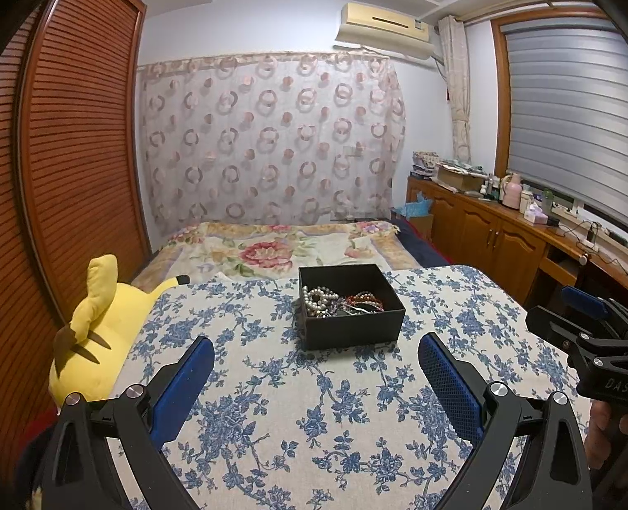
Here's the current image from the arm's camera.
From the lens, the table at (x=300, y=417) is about 8.9 in away.
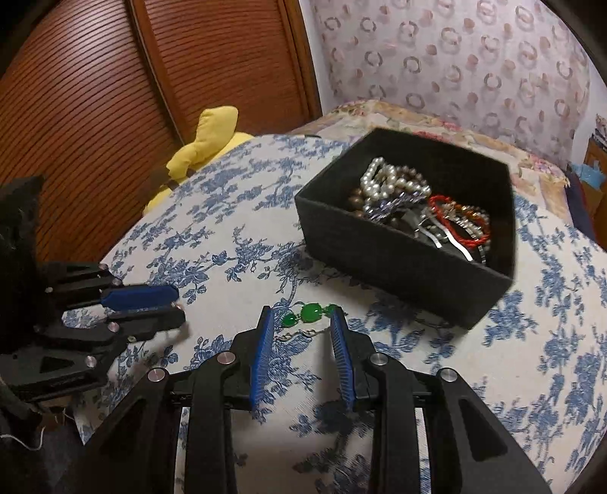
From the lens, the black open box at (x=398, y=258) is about 4.5 in away.
